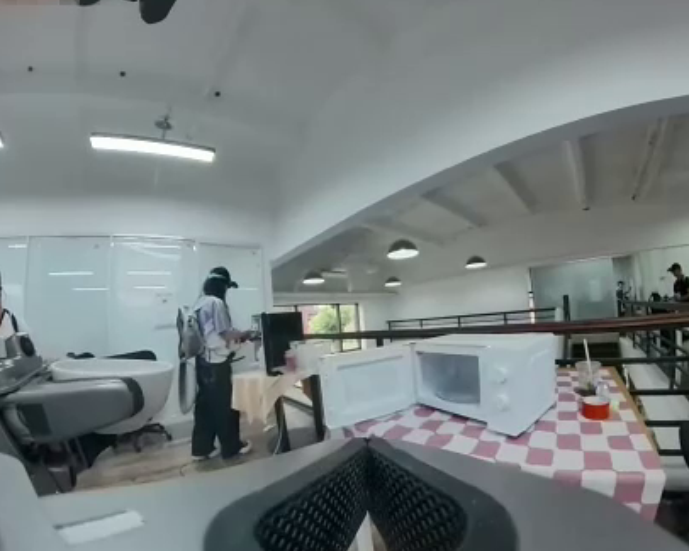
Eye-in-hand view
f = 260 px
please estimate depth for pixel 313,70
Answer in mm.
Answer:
2471
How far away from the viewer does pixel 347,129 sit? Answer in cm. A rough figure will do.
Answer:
269
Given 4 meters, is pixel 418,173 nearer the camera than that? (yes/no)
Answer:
yes
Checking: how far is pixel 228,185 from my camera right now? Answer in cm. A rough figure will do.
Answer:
380
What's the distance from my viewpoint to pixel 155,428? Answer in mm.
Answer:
2306
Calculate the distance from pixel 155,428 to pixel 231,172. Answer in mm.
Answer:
3684
